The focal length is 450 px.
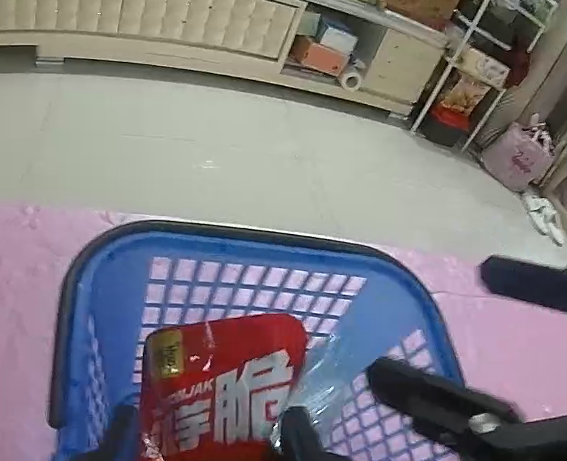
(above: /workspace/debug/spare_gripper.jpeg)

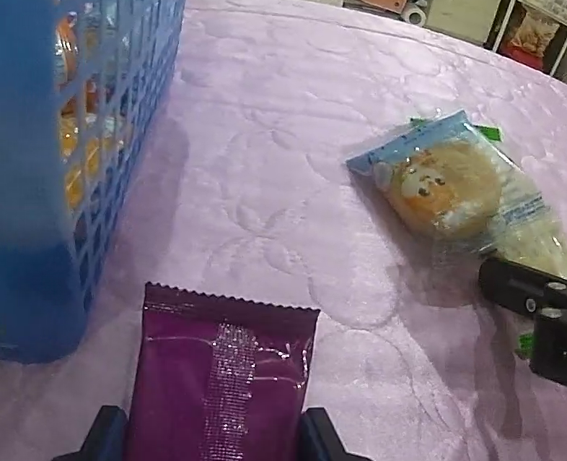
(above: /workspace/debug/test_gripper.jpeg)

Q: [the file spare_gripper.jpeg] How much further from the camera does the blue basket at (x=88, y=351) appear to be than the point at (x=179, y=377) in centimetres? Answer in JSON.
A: {"answer_cm": 3.2}
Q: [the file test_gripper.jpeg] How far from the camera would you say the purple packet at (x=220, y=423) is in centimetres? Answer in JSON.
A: {"answer_cm": 10.5}
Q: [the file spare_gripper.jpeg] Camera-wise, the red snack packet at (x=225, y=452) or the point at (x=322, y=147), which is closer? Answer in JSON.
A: {"answer": "red snack packet at (x=225, y=452)"}
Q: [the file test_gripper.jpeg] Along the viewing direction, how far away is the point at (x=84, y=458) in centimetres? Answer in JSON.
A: {"answer_cm": 7.8}
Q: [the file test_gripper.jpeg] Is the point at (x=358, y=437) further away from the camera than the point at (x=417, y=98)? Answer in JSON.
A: {"answer": false}
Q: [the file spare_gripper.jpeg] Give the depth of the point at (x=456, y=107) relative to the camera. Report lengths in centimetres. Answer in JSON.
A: {"answer_cm": 161.1}
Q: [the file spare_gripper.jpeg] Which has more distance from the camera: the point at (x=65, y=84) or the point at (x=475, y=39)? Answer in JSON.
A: {"answer": "point at (x=475, y=39)"}
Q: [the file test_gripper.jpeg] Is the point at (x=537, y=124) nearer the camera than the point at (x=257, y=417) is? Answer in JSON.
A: {"answer": false}
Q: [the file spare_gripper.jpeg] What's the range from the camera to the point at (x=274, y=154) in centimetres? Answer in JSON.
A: {"answer_cm": 123.7}
